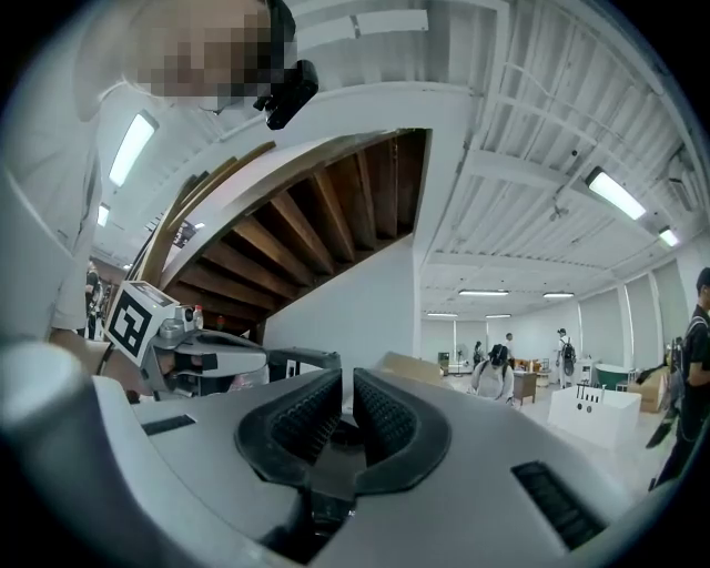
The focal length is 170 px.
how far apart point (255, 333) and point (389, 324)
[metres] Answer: 1.59 m
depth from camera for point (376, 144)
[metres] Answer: 0.84 m
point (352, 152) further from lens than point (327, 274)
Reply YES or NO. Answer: NO
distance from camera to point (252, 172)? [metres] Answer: 0.82 m
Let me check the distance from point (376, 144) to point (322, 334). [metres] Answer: 1.72 m
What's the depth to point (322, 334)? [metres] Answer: 1.74 m
